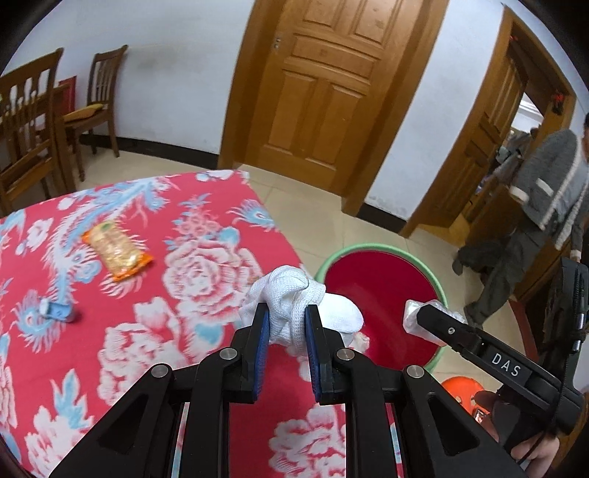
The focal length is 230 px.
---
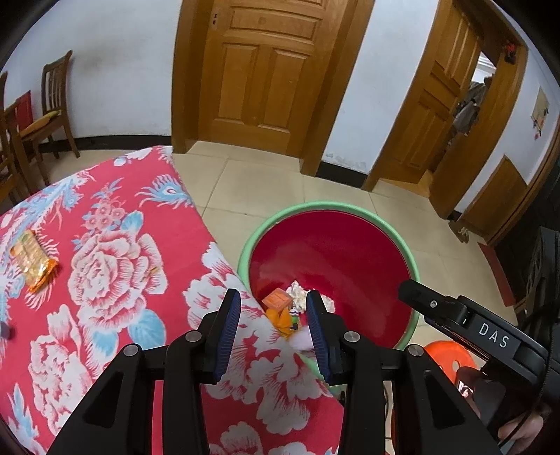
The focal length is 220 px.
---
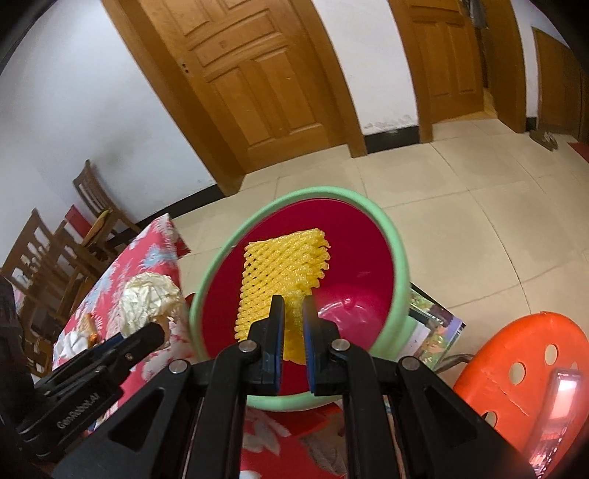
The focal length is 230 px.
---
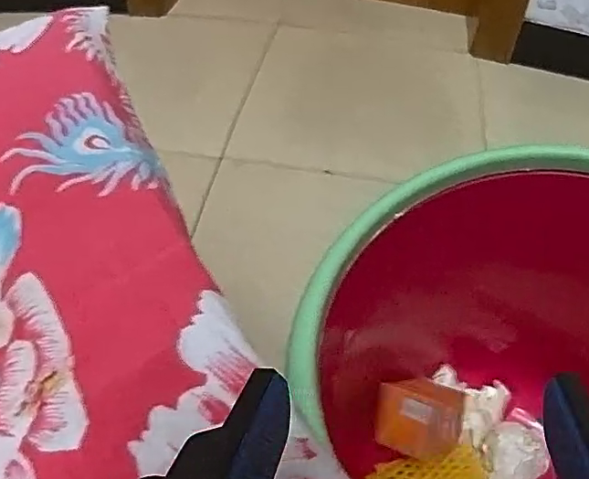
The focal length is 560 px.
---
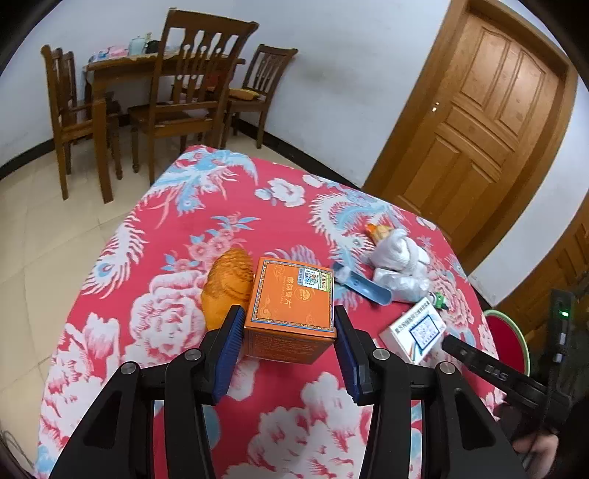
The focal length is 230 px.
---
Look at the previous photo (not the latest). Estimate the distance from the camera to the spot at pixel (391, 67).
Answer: The camera is 1.232 metres from the spot at pixel (391, 67).
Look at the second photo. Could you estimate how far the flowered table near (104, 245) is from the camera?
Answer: It's roughly 0.177 metres from the lens.
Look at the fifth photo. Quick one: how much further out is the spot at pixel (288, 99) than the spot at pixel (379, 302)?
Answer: The spot at pixel (288, 99) is 1.280 metres farther back.
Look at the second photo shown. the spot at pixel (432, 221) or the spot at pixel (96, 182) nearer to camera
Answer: It's the spot at pixel (96, 182).
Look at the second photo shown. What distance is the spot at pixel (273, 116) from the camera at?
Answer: 1.274 metres from the camera.
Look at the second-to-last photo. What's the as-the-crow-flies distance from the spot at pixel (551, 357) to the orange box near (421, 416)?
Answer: ~0.110 metres
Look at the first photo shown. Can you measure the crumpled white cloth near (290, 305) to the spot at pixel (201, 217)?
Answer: About 0.229 metres apart.
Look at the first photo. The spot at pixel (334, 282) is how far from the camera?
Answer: 0.410 metres or so.
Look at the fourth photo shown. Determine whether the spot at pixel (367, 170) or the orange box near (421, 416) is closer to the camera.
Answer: The orange box near (421, 416) sits closer.
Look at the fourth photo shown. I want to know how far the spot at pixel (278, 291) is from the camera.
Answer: The camera is 0.871 metres from the spot at pixel (278, 291).
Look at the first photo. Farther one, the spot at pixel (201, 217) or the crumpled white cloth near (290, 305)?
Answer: I think the spot at pixel (201, 217).
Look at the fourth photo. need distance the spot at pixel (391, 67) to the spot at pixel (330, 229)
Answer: Approximately 0.494 metres.
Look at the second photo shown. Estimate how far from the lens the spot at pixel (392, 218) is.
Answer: About 1.292 metres.
